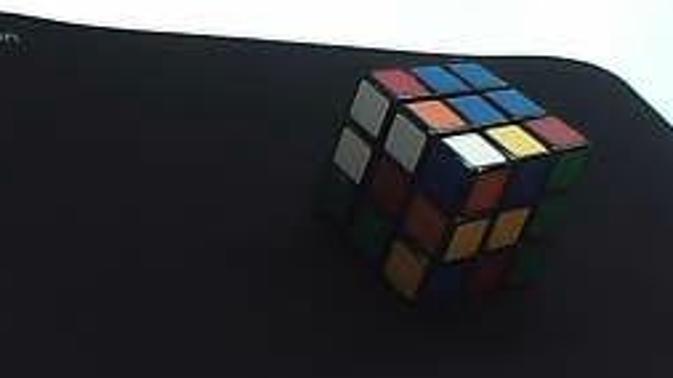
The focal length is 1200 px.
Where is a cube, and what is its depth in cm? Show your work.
Pixel: (450, 171)
Endpoints: (336, 139), (559, 227)
Apparent size = √((559 - 336)² + (227 - 139)²) = 240 px
Actual size ≈ 8.0 cm
Depth = focal length × actual size / apparent size = 1200 × 8.0 / 240 = 40.0 cm
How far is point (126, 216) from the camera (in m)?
0.402
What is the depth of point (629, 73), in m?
0.605
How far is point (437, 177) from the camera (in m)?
0.384
